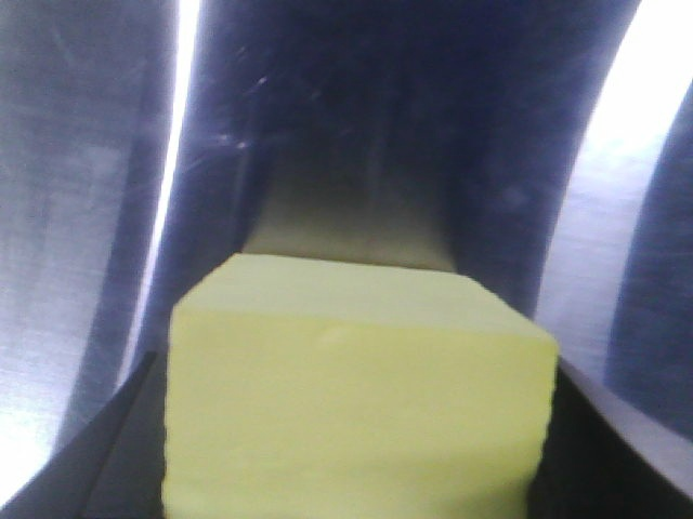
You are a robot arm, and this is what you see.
- Which lies at a shorter distance from the camera: the surface at [95, 486] or the surface at [303, 158]?
- the surface at [95, 486]
- how far the surface at [375, 189] from the surface at [155, 194]
(Unit: inches)
- 2.2 inches
- In this photo, does the surface at [511, 146] lie less than 10 inches from the point the shot was taken from? Yes or no?
- yes
- How much distance separates the camera from the surface at [600, 144]? (Unit: inches)
- 5.4 inches
- Please estimate how far the surface at [62, 260] lies from the surface at [511, 146]. (Unit: inches)
- 4.7 inches
